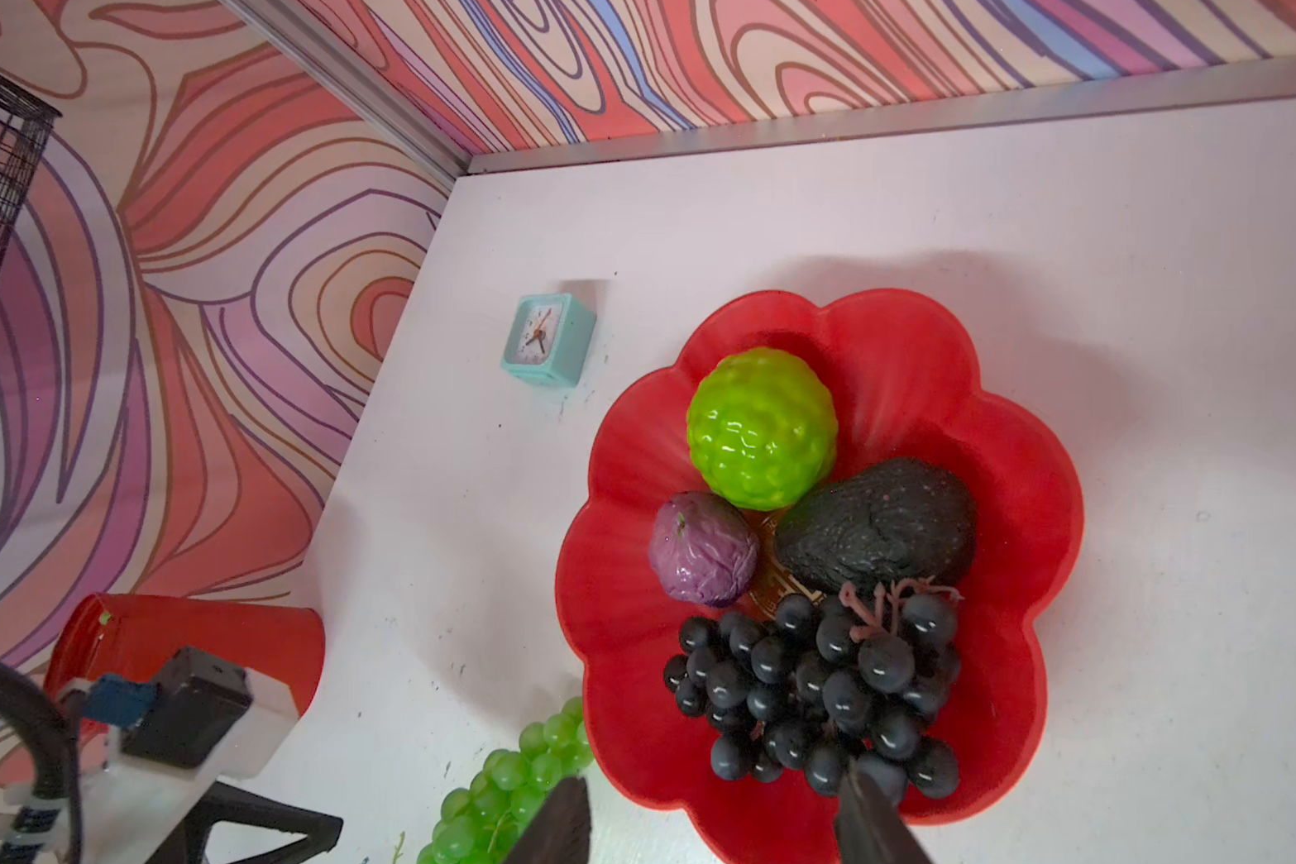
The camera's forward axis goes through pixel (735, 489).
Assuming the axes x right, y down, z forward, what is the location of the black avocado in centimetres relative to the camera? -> [6.9, 1.4, 23.5]
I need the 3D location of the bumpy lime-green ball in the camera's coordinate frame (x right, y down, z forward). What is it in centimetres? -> [2.0, -2.9, 26.3]
